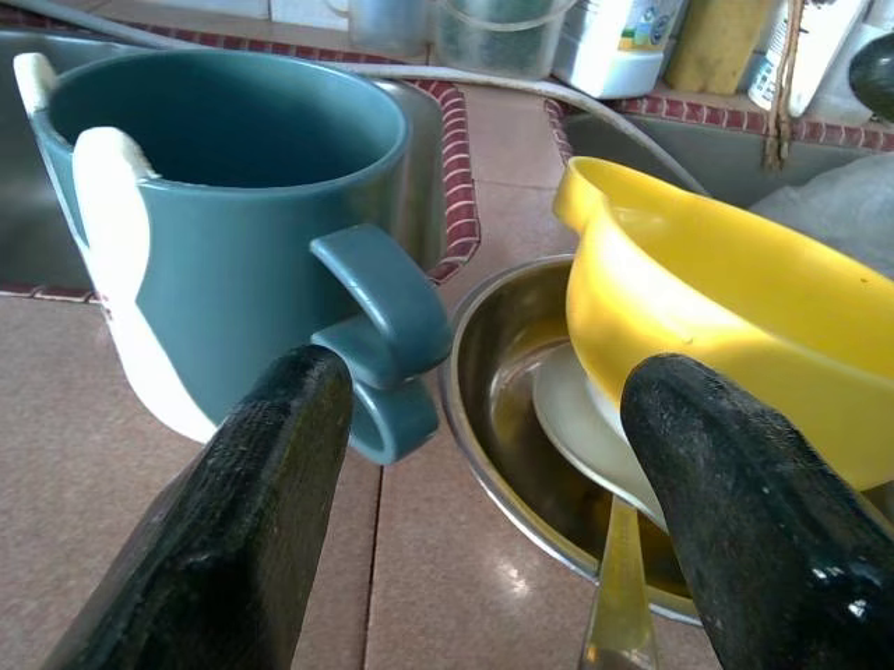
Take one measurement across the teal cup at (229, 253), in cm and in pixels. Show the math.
Actual span ≈ 7.1 cm
Endpoints: (92, 281), (397, 219)
Span in the image = √((397 − 92)² + (281 − 219)²) = 311 px
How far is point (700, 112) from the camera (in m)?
0.506
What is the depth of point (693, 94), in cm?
52.8
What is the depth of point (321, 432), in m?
0.083
